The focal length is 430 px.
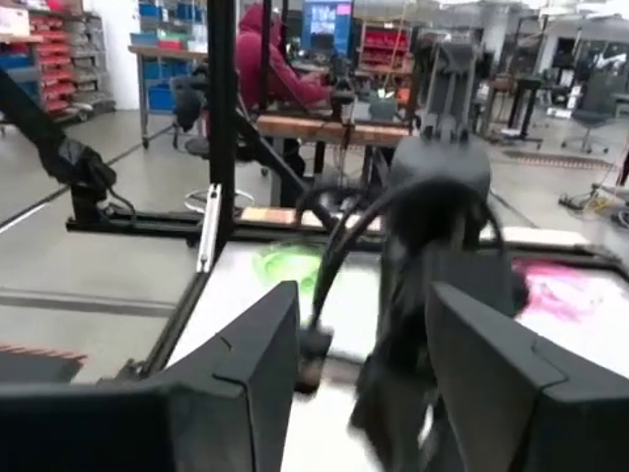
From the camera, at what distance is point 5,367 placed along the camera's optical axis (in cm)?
162.0

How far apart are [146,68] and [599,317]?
5.107 meters

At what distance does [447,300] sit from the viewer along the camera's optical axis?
0.091 m

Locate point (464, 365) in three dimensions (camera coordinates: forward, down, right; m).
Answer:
(0.082, 0.025, 0.029)

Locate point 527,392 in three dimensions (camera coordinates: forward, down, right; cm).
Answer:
(6.3, 2.3, 3.2)

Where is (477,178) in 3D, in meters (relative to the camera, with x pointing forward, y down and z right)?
(0.256, -0.035, 0.099)

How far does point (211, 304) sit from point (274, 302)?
1.736 ft

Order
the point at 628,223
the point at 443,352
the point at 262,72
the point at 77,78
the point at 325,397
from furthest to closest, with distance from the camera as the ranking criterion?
the point at 77,78 > the point at 628,223 > the point at 262,72 > the point at 325,397 > the point at 443,352

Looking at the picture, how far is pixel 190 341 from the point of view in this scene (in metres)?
0.523

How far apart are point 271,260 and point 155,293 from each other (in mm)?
1627

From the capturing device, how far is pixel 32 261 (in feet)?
7.723

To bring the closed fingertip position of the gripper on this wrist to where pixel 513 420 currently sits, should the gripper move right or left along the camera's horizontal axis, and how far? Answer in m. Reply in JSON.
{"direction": "right", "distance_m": 0.019}

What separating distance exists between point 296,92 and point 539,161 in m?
4.077

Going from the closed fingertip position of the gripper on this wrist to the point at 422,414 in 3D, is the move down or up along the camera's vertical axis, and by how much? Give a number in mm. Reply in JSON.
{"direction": "down", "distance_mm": 81}

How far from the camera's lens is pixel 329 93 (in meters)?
2.200

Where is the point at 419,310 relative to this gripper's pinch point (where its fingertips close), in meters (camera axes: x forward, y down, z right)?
(0.114, 0.021, 0.043)

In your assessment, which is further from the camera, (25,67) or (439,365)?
(25,67)

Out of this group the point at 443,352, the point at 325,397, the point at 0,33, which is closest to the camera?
the point at 443,352

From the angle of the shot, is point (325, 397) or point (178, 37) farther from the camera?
point (178, 37)

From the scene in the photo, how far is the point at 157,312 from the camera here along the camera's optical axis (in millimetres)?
2009

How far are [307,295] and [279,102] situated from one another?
177.1 cm

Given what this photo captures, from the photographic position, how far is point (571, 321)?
62.0cm

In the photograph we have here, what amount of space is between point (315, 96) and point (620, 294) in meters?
1.786

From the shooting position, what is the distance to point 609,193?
3.849m

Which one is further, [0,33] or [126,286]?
[0,33]

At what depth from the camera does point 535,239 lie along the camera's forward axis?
0.874 m

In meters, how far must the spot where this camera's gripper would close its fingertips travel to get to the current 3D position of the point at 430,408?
0.158
